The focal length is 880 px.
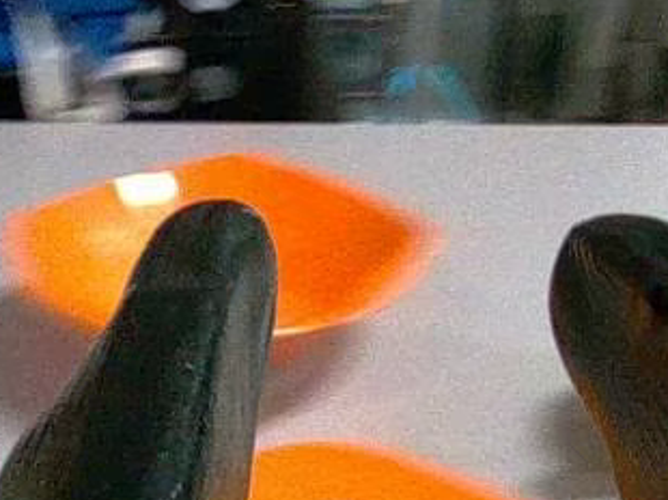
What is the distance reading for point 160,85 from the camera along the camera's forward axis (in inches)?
34.39

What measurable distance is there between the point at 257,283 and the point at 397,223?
341mm

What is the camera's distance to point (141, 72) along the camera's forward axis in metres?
0.852

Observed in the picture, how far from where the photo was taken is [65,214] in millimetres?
440

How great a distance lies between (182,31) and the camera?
3.255 ft

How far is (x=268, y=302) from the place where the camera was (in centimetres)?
10.1

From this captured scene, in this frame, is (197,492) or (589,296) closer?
(197,492)

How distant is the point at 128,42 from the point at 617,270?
897 mm

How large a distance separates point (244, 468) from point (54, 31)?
0.796m

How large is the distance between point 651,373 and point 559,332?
2.7cm

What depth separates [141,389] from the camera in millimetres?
65

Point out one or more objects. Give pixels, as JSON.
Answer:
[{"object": "bowl", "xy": [307, 235]}]

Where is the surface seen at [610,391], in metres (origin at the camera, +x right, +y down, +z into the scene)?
(0.029, 0.014, 0.090)

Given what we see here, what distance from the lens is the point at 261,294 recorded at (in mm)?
95

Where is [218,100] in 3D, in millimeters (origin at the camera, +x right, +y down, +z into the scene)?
(-140, -184, 1052)

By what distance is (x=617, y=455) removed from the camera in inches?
3.53
